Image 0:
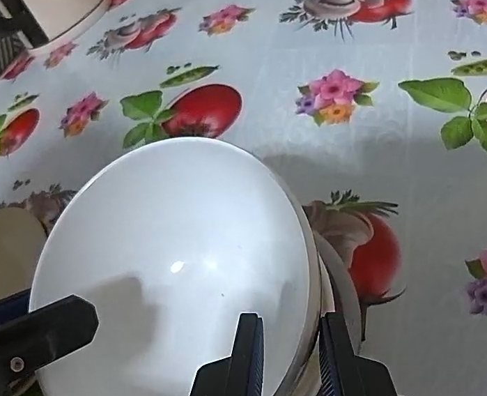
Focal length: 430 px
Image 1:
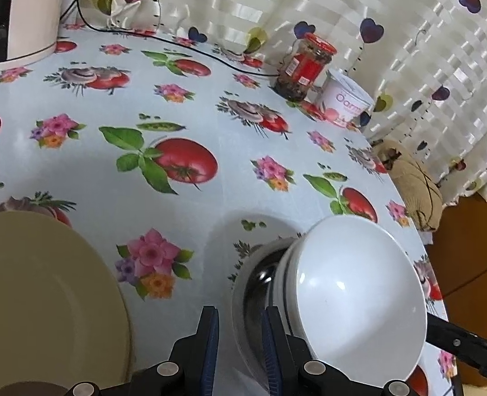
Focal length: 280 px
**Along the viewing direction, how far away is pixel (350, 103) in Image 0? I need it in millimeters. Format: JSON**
{"result_mm": 285}

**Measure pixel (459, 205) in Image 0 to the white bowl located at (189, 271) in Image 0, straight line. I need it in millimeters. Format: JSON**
{"result_mm": 149}

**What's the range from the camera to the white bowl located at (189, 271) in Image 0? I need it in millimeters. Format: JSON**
{"result_mm": 177}

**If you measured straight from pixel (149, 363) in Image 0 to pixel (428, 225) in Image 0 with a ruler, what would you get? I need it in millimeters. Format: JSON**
{"result_mm": 158}

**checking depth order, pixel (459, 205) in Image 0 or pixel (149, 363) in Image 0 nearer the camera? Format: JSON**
{"result": "pixel (149, 363) in Image 0"}

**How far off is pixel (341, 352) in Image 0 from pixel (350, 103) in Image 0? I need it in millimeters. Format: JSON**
{"result_mm": 220}

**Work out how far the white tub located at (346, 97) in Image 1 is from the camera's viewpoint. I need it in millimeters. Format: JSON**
{"result_mm": 485}

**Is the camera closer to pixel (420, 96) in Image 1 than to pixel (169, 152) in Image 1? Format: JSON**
{"result": false}

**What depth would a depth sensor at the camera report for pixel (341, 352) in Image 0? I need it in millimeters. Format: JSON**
{"result_mm": 97}

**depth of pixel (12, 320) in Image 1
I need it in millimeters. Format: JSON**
{"result_mm": 105}

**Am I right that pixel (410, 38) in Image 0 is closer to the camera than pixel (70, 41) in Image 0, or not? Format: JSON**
{"result": true}

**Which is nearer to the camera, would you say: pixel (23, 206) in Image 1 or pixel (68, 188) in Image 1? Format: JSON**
{"result": "pixel (23, 206) in Image 1"}

